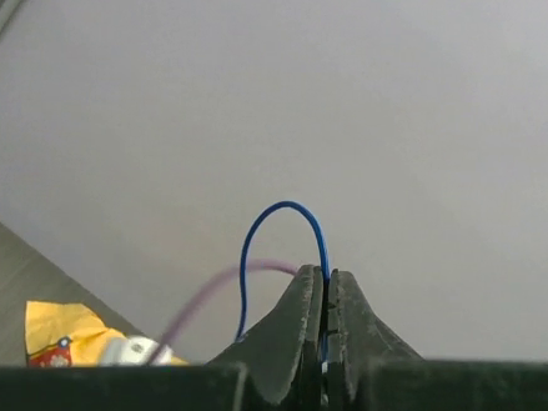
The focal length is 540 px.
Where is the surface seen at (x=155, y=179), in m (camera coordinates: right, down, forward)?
(-0.179, -0.040, 0.850)

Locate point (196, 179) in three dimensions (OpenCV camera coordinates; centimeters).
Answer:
(-11.5, -4.0, 83.8)

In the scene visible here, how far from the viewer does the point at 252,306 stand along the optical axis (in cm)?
91.0

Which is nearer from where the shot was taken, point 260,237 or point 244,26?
point 244,26

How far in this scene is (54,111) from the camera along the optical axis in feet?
2.73

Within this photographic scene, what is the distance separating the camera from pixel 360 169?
786mm

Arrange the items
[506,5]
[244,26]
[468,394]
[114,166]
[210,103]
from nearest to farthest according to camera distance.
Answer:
[468,394]
[506,5]
[244,26]
[210,103]
[114,166]

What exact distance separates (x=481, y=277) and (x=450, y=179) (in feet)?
0.58

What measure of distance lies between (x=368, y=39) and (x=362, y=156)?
16.5 cm

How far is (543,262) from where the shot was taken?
31.23 inches

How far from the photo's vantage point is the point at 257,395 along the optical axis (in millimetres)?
43

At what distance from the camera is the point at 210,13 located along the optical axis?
2.422ft

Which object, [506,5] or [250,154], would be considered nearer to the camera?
[506,5]

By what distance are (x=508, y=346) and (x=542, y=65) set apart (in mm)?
459

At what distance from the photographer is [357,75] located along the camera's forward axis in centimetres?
73.4

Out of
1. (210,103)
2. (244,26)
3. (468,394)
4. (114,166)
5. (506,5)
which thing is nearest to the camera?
(468,394)

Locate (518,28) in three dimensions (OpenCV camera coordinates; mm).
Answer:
(319, -232, 672)

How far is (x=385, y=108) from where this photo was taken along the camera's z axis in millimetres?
745

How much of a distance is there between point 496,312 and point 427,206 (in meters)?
0.22

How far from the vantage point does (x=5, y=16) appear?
0.78 metres

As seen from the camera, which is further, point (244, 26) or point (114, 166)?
point (114, 166)

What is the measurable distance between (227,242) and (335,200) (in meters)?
0.19

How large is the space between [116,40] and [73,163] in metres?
0.20
